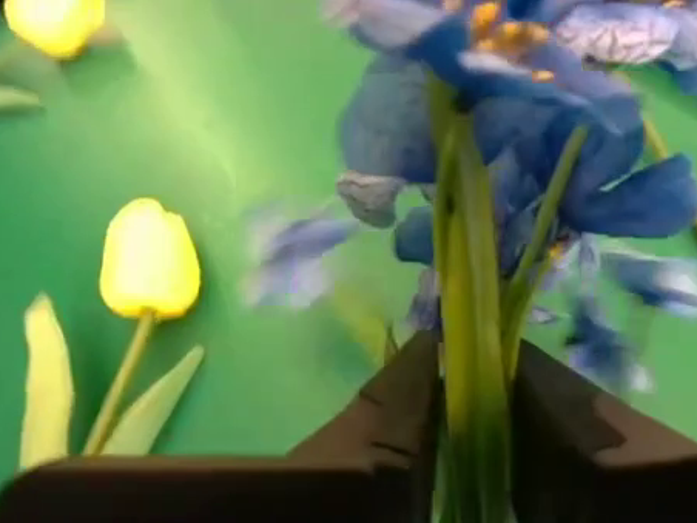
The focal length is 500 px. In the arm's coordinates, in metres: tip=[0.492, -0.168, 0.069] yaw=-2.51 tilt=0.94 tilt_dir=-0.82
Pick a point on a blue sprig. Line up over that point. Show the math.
Blue sprig: pixel (534, 122)
Going straight down, the gripper lands at: (454, 355)
Offset right in the picture ≈ 0.020 m
Offset up in the picture ≈ 0.030 m
Picture right, in the arm's axes = (cos(yaw), sin(yaw)) = (cos(-2.51), sin(-2.51)) = (-0.807, -0.590)
Picture up, in the arm's axes = (-sin(yaw), cos(yaw)) = (0.590, -0.807)
Move = offset right × picture right + offset up × picture up = 0.020 × (-0.807, -0.590) + 0.030 × (0.590, -0.807) = (0.002, -0.036) m
Goal = tip + move = (0.492, -0.168) + (0.002, -0.036) = (0.494, -0.204) m
Distance to move = √(0.002² + (-0.036)²) = 0.036 m
Lined up to begin with (within 0.02 m)? 0.036 ≥ 0.02, so no
